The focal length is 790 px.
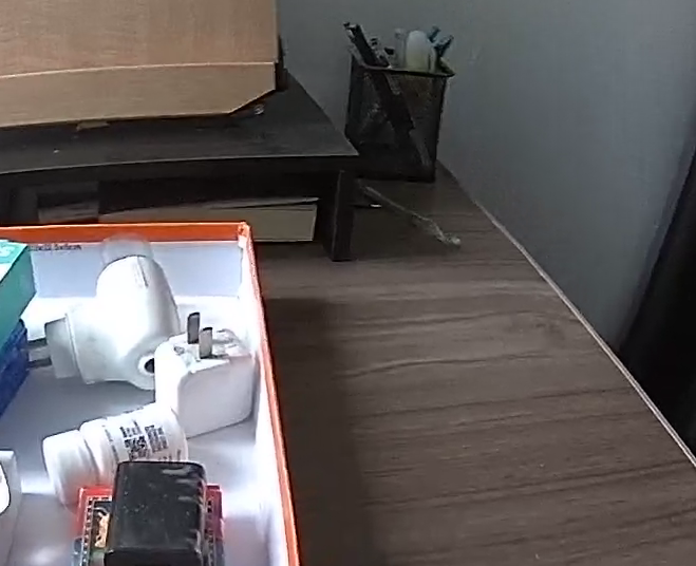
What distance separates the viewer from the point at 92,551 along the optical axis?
272mm

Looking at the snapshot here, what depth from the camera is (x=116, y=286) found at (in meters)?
0.38

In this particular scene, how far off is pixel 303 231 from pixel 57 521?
288mm

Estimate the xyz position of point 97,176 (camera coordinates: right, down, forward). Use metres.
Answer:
(-0.147, -0.067, 0.454)

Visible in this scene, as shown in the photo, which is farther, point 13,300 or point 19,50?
point 19,50

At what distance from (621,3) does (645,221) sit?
26.1cm

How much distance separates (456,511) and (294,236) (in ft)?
0.83

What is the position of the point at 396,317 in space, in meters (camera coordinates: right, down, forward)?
(0.030, 0.020, 0.481)

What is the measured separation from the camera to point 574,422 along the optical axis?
416mm

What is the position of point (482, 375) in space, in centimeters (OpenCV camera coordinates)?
(7.7, 5.0, 44.2)

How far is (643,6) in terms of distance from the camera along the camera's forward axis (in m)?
0.75

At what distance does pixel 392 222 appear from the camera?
594 mm

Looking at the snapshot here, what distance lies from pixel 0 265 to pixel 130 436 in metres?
0.11

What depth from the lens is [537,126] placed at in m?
0.78

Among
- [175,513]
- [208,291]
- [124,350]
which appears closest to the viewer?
[175,513]

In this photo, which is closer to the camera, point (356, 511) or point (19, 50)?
point (356, 511)

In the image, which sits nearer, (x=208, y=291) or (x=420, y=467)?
(x=420, y=467)

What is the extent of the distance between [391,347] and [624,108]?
0.50m

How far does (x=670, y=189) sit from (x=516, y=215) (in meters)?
0.21

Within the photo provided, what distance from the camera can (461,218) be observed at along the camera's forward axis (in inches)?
24.40

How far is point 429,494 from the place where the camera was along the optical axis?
1.162 ft

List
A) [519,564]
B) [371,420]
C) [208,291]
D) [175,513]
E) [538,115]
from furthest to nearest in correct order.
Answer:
[538,115]
[208,291]
[371,420]
[519,564]
[175,513]

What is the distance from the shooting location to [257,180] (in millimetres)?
511
